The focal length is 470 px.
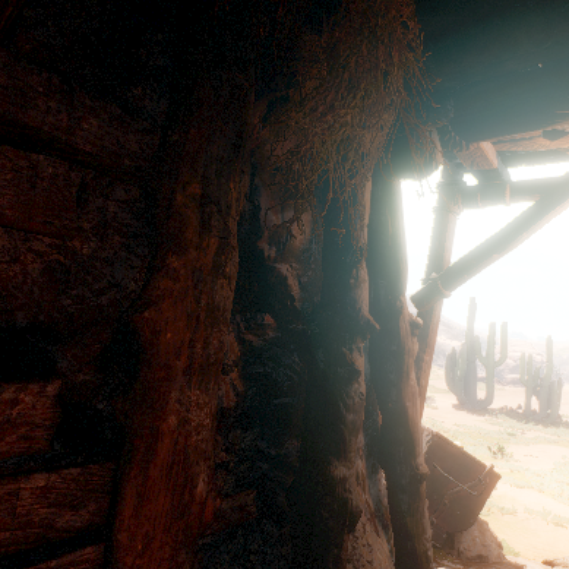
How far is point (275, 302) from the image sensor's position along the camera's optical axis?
309 centimetres

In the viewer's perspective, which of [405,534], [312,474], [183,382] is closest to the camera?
[183,382]

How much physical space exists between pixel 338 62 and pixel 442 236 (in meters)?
4.20

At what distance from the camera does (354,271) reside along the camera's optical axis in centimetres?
344

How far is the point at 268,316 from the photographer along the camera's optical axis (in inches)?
122

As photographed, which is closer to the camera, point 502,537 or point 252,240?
point 252,240

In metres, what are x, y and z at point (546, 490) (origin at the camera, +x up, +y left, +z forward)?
(-4.58, -5.75, 11.01)

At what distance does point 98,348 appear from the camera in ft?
6.96

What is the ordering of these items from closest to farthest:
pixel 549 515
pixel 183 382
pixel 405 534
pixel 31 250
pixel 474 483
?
pixel 183 382 < pixel 31 250 < pixel 405 534 < pixel 474 483 < pixel 549 515

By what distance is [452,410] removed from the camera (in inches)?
906

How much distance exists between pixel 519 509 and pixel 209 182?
399 inches

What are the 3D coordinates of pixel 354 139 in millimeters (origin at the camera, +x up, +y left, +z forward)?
(576, -269, 1896)

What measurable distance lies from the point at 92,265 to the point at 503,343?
25148mm

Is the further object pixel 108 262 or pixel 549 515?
pixel 549 515

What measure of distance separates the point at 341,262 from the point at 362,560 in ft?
8.49

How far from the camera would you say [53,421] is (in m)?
1.48

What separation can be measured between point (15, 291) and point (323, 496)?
243 cm

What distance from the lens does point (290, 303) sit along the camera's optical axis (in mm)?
3218

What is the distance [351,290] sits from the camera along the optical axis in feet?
11.3

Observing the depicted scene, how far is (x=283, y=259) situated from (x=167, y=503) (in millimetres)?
1766

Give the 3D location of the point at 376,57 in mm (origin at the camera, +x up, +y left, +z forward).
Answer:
(930, -367, 1964)

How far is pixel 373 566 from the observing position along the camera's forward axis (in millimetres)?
4116

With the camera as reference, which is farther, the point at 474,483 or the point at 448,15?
the point at 474,483
